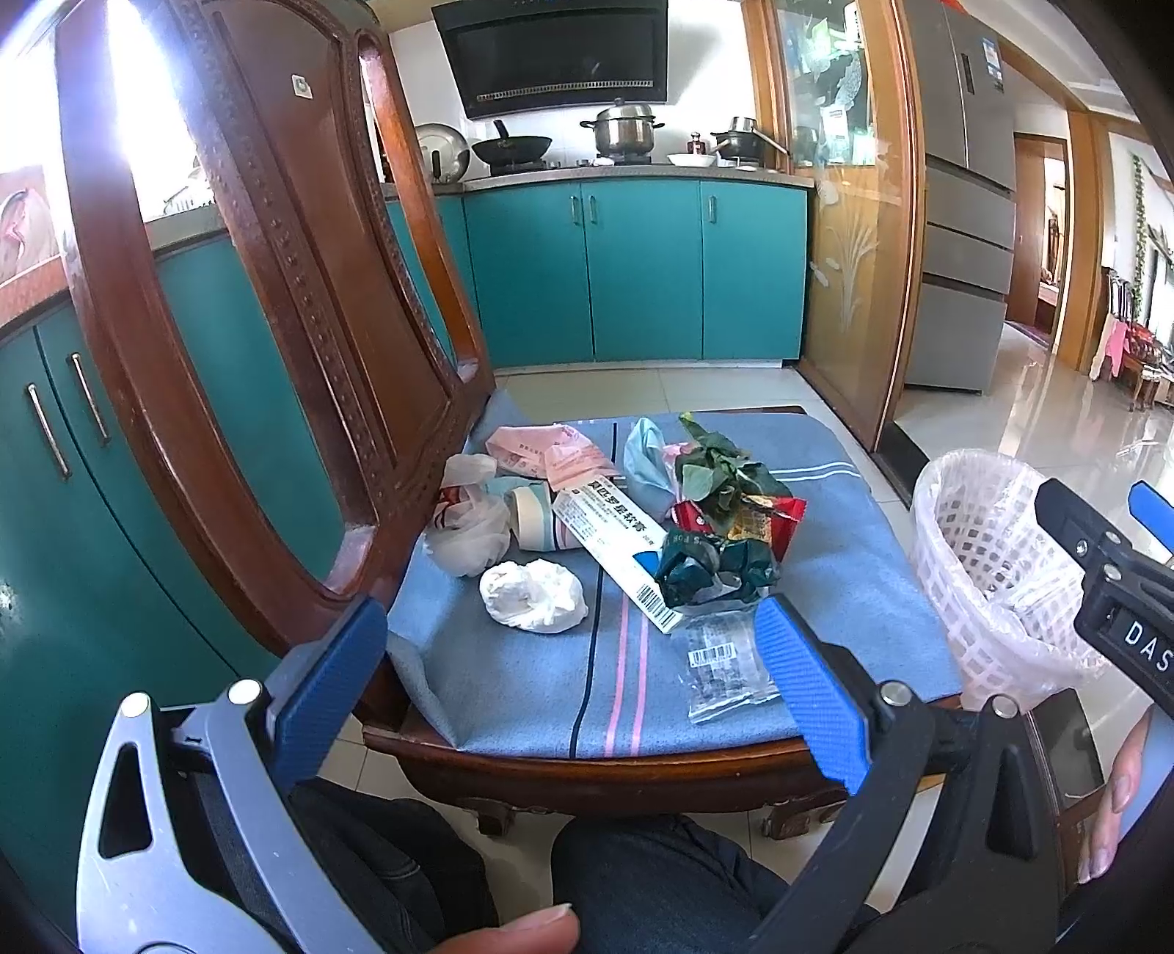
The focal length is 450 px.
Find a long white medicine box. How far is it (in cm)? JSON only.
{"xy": [615, 552], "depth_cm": 31.9}
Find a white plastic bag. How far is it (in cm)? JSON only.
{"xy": [465, 525], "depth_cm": 34.1}
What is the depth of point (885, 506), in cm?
98.6
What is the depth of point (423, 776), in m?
0.28
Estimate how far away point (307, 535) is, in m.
0.59
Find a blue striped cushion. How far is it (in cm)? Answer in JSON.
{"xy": [542, 690], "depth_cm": 26.8}
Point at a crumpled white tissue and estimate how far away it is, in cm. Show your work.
Location: (533, 595)
Edges: (480, 596), (583, 596)
Apparent size = 583 - 480 = 103 px
Actual size ≈ 6.9 cm
Distance from the camera = focal length · actual size / apparent size = 450 · 6.9 / 103 = 30.1 cm
